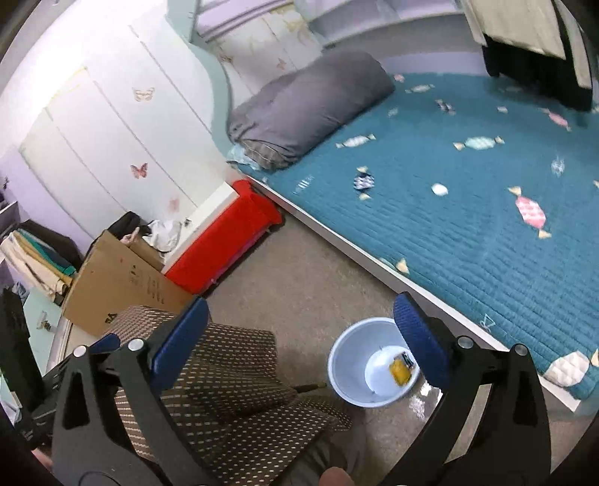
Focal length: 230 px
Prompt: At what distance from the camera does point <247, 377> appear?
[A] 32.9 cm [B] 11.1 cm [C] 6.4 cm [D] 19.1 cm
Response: [A] 32.9 cm

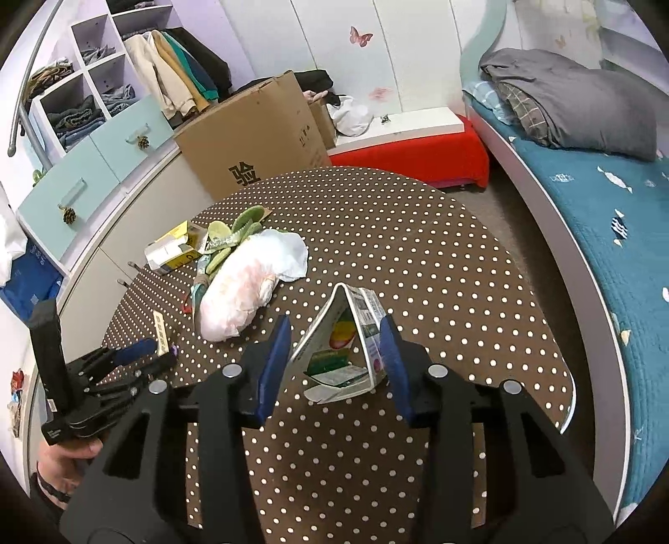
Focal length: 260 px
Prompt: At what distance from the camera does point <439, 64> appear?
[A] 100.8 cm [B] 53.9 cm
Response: [A] 100.8 cm

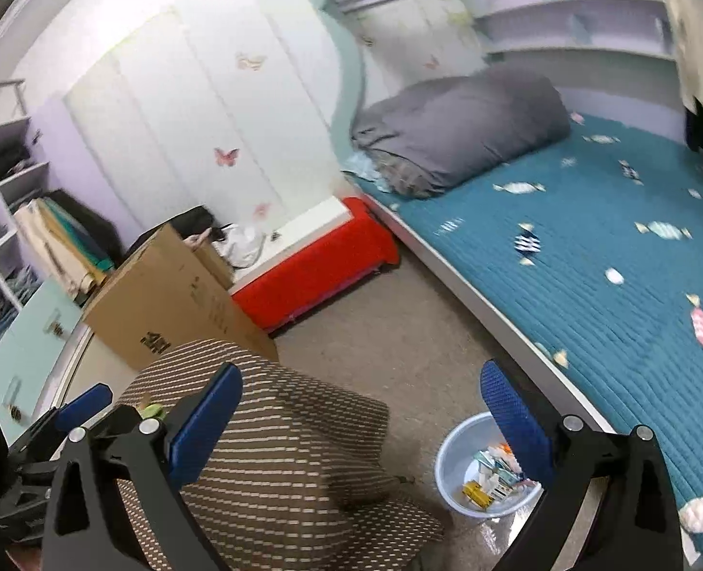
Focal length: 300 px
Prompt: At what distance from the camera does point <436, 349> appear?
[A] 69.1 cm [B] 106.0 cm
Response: [B] 106.0 cm

